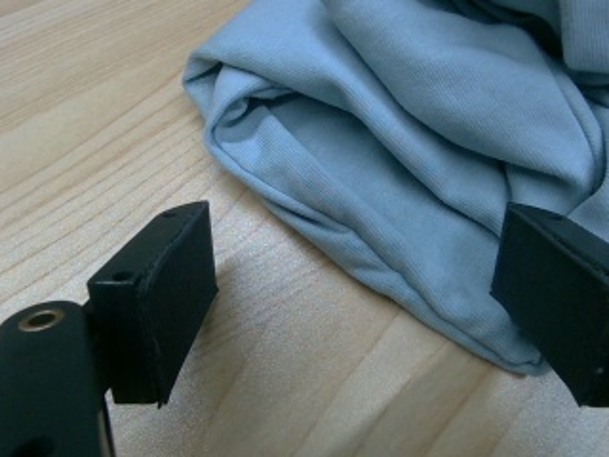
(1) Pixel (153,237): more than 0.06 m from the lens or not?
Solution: yes
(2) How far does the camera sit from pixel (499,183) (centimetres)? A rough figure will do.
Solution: That's 9 cm.
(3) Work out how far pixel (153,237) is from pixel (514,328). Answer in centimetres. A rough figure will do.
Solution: It comes to 8 cm.
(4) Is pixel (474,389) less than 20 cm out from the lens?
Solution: yes
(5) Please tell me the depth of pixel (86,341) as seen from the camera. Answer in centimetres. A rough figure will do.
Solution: Roughly 6 cm.
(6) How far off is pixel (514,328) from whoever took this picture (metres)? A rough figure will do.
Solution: I'd say 0.09 m.
